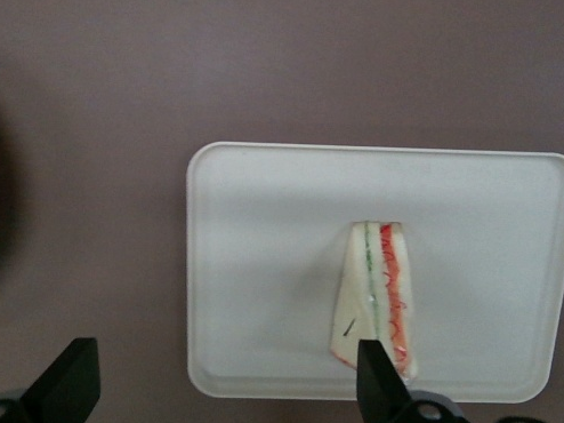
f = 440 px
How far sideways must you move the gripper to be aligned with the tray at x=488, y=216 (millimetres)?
Right 234 millimetres

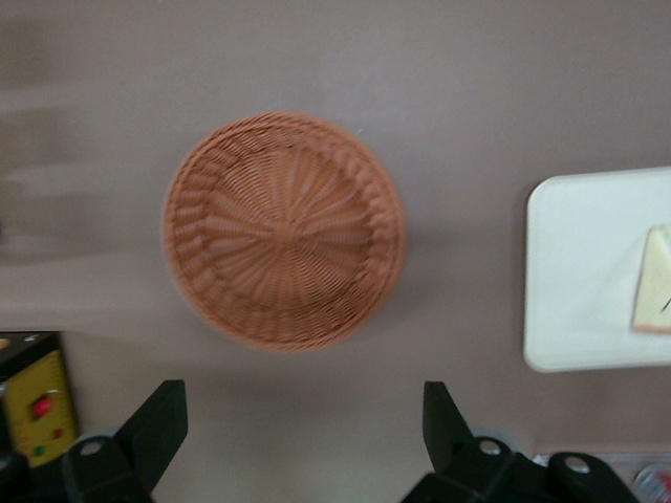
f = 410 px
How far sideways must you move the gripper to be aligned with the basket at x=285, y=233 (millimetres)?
Left 54 millimetres

